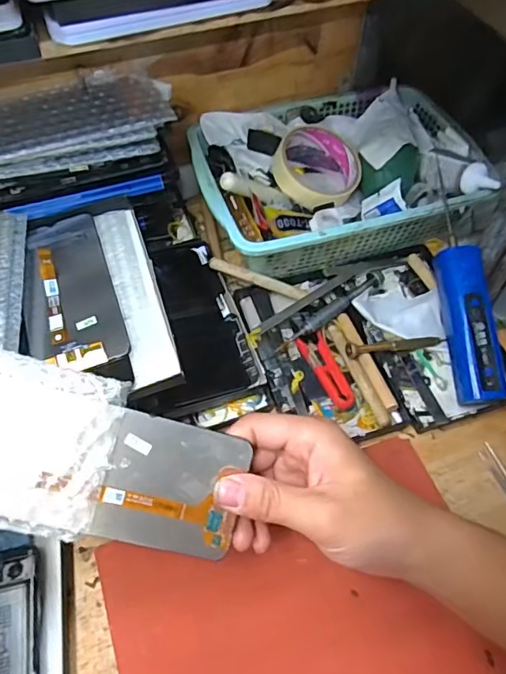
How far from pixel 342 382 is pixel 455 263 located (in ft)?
0.45

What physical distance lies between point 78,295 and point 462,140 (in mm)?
392

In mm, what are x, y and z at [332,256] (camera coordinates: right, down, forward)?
(76, -77, 500)

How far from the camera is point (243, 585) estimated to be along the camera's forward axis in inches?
14.07

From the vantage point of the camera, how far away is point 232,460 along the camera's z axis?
30.7 centimetres

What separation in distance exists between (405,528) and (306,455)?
0.07 meters

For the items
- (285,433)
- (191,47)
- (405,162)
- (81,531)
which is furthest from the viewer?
(405,162)

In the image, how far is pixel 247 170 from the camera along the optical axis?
516 millimetres

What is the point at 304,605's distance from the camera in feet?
1.15

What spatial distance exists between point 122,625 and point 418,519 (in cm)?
20.8

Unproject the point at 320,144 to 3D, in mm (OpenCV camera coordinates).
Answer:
(70, -199, 541)

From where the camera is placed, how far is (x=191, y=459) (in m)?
0.30

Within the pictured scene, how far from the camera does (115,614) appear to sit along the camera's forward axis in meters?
0.35

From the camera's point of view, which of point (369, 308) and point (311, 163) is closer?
point (369, 308)

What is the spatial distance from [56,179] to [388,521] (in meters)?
0.37

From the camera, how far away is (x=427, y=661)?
334 millimetres

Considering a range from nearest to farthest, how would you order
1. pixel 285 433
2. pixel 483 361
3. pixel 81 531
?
1. pixel 81 531
2. pixel 285 433
3. pixel 483 361

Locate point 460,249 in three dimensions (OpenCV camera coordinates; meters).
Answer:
(0.175, -0.074, 0.443)

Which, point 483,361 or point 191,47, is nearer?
point 483,361

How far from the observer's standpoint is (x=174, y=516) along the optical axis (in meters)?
0.29

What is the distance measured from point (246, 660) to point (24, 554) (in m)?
0.17

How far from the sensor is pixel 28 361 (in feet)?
0.91
